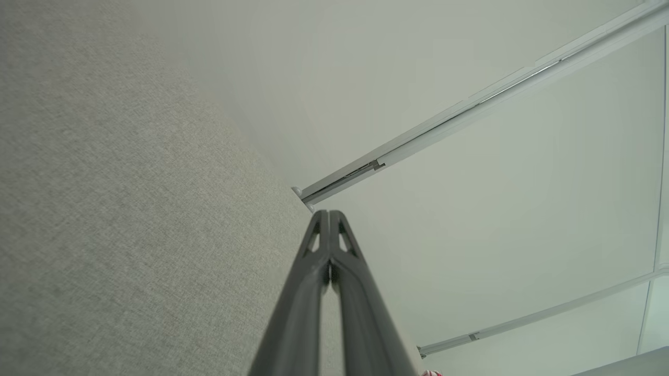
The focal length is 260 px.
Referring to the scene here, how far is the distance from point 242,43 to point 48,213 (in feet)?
1.85

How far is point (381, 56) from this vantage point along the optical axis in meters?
0.59

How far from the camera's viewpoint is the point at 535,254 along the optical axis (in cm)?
93.7

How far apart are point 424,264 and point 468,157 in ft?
1.39

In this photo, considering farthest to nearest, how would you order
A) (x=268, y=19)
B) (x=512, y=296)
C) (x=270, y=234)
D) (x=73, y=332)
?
(x=512, y=296) > (x=268, y=19) > (x=270, y=234) > (x=73, y=332)

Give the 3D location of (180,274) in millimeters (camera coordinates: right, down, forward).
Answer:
(-114, 55, 188)

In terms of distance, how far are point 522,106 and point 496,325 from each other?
99.5 cm

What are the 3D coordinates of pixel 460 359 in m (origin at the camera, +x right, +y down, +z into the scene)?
(0.604, 0.759, 1.191)

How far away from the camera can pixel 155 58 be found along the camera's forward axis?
30.1 cm

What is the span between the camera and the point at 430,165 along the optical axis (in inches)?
29.29

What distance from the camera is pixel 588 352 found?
37.05 inches

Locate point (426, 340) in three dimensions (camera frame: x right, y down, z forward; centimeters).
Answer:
(44.0, 66.4, 119.6)

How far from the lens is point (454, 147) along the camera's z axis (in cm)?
71.7

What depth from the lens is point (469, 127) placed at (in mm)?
691

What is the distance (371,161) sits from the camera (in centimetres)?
73.3

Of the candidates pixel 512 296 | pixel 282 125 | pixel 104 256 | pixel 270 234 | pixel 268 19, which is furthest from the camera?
pixel 512 296

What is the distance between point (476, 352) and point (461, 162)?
97.7cm

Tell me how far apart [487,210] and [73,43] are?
97.6cm

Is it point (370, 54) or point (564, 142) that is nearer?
point (370, 54)

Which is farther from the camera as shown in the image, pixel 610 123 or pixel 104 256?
pixel 610 123

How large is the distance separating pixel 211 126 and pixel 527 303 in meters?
1.37

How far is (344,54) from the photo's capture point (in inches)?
23.12
